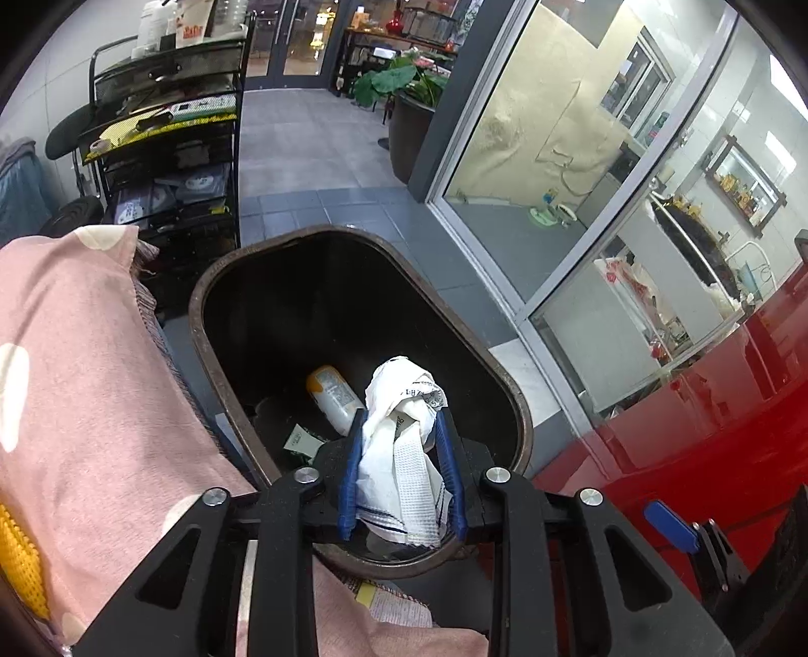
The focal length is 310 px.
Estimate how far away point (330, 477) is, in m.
0.08
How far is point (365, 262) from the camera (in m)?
0.32
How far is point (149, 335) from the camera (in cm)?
18.4
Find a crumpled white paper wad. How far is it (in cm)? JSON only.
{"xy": [404, 434], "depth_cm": 10.7}
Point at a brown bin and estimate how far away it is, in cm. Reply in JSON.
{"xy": [212, 282], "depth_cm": 22.2}
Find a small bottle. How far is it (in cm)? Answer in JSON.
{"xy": [333, 399], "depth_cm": 45.7}
